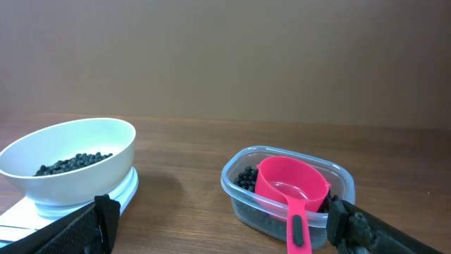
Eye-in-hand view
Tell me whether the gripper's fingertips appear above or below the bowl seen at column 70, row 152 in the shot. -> below
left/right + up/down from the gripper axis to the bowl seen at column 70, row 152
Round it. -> left by 26 cm and down by 13 cm
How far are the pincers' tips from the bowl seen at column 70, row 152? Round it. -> 38 cm
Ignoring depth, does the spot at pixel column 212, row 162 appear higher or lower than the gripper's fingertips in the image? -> higher
